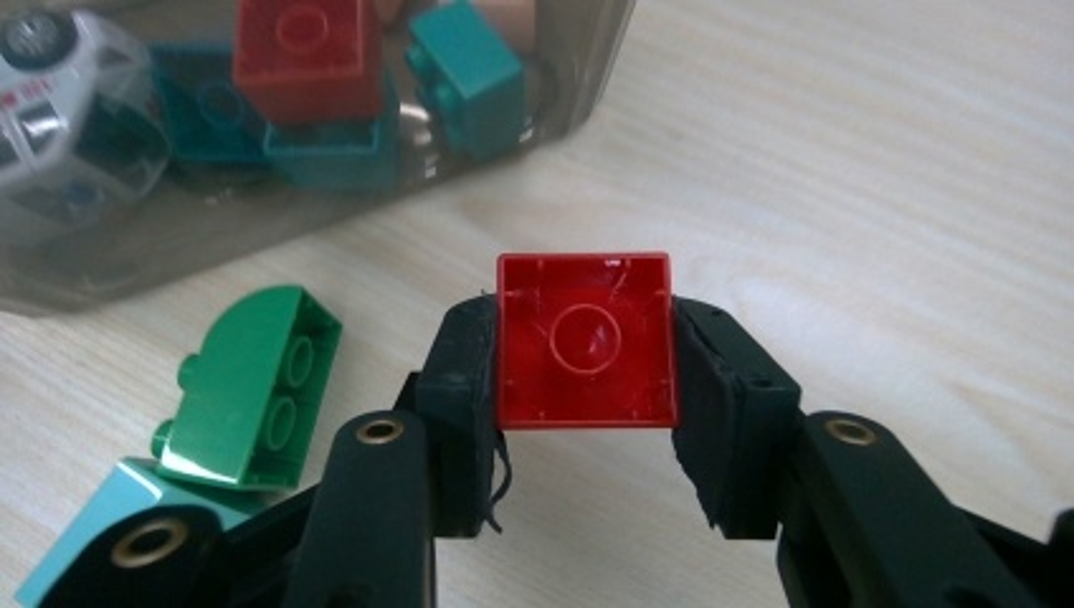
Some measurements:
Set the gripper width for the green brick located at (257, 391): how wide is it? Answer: 1.4 inches
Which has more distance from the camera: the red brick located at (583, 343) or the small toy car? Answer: the small toy car
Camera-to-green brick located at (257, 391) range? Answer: 4.9 inches
